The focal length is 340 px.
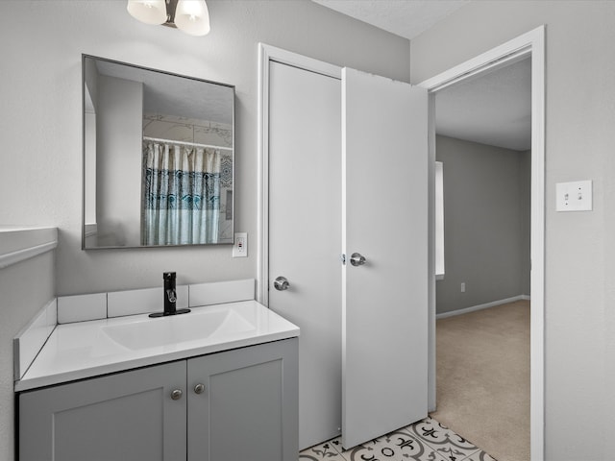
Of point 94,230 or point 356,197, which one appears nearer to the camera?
point 94,230

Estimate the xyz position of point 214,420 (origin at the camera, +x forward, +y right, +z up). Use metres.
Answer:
(1.07, -0.29, -0.60)

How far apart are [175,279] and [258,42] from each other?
47.5 inches

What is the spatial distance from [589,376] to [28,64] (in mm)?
2487

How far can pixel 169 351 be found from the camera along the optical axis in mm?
990

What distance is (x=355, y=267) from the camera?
174 centimetres

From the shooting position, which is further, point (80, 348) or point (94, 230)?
point (94, 230)

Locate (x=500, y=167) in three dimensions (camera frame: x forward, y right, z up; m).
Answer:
(5.01, 2.84, 0.93)

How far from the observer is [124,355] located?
0.96 m

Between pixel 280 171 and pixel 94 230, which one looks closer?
pixel 94 230

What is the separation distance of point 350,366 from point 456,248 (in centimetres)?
329

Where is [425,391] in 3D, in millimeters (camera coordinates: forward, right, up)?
(2027, 702, -960)

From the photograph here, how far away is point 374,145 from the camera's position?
1795mm

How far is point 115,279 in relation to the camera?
4.58ft

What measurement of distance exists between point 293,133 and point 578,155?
4.11ft

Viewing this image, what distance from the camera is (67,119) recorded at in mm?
1304

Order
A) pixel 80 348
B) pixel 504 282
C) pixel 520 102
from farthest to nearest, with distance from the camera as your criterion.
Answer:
pixel 504 282 > pixel 520 102 > pixel 80 348

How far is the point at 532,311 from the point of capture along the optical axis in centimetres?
155

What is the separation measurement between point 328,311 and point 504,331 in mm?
2923

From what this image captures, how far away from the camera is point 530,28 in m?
1.56

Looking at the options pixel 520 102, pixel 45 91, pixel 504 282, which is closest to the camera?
pixel 45 91

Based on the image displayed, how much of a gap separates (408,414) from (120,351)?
1.61m

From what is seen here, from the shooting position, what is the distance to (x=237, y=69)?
1635mm
